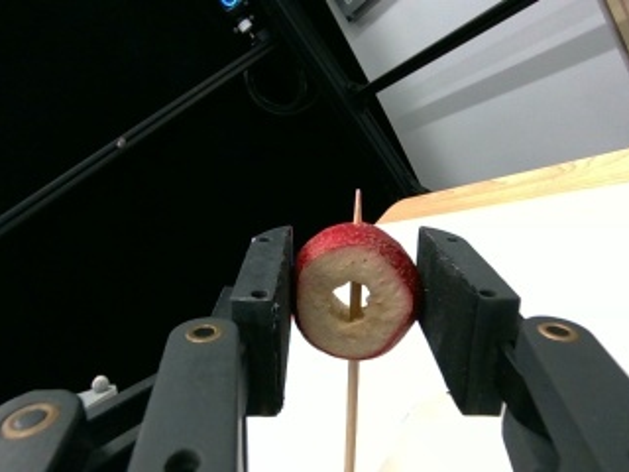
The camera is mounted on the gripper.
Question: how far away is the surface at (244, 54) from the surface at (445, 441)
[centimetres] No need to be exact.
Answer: Around 145 cm, point to point.

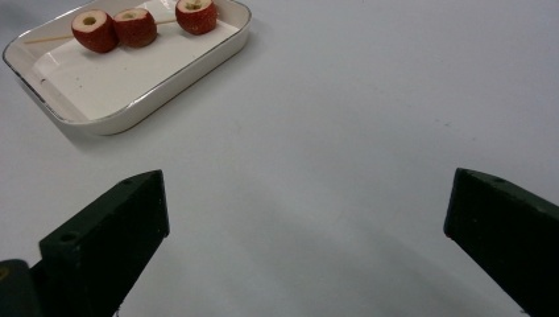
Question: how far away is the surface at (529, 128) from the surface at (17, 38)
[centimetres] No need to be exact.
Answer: Around 35 cm, point to point.

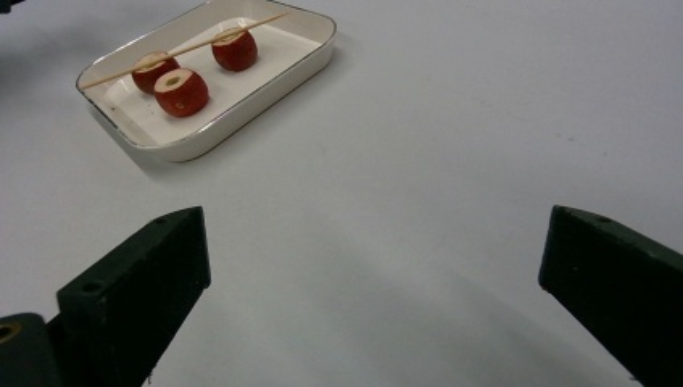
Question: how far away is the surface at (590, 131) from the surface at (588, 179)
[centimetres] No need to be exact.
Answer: Around 3 cm, point to point.

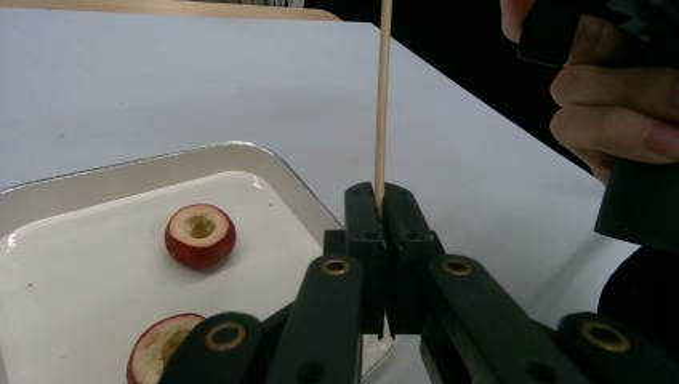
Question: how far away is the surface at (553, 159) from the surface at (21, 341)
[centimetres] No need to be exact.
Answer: Around 44 cm, point to point.

